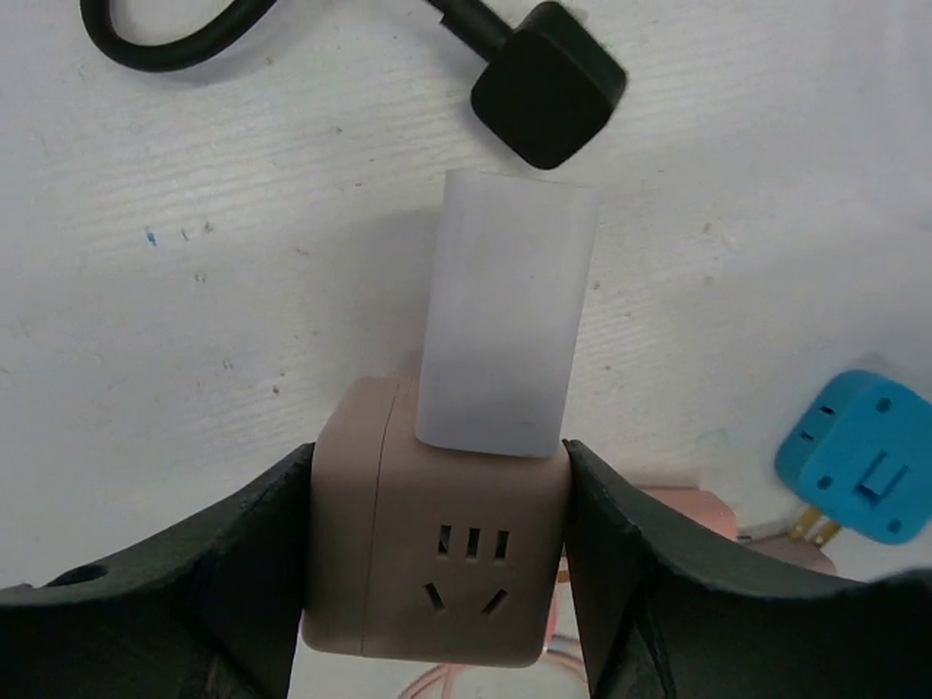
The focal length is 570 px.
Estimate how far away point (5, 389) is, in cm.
18.8
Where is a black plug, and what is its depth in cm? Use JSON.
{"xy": [548, 91], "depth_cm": 15.2}
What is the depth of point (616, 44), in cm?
18.1
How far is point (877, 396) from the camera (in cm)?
20.8
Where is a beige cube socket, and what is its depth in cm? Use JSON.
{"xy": [439, 542], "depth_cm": 11.8}
